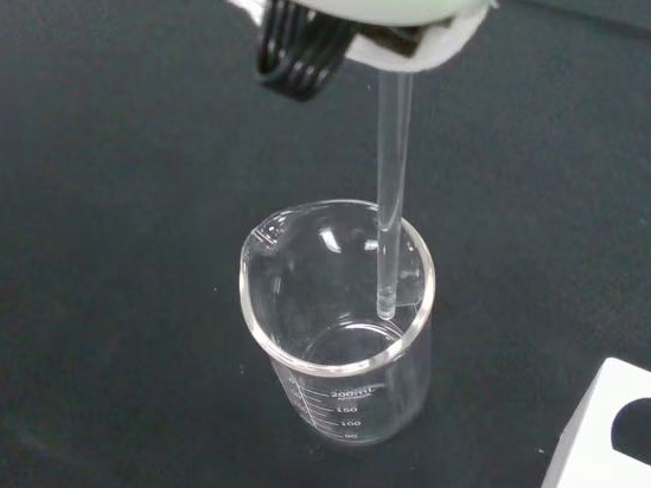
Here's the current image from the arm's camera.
**Which sits further from the lens, the point at (x=630, y=2) or the point at (x=606, y=299)?**
The point at (x=630, y=2) is more distant.

**Guess how far the point at (x=53, y=132) is from the lens.**
Its depth is about 43.3 centimeters.

**Verify: the point at (x=250, y=196) has smaller depth from the camera than the point at (x=385, y=301).**
No.

**How far does the camera sit from the point at (x=542, y=449)?**
I'd estimate 30.8 centimeters.

**Estimate the camera's range to the point at (x=280, y=315).**
It's 28.4 centimeters away.

**Report the point-to-point distance between the point at (x=630, y=2) and the point at (x=385, y=301).**
26.8 centimeters

